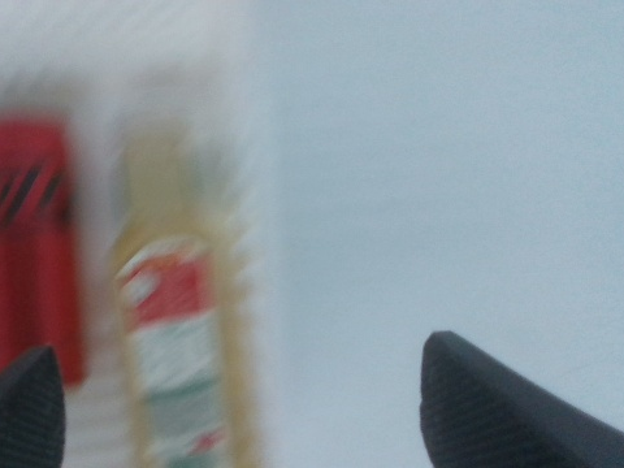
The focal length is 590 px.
How far ahead of your fingertips is the red can, counting only the way the gripper faces, in millimeters? Leave out the unit.
155

Is the red can rightward of where the gripper currently is? Yes or no?
no

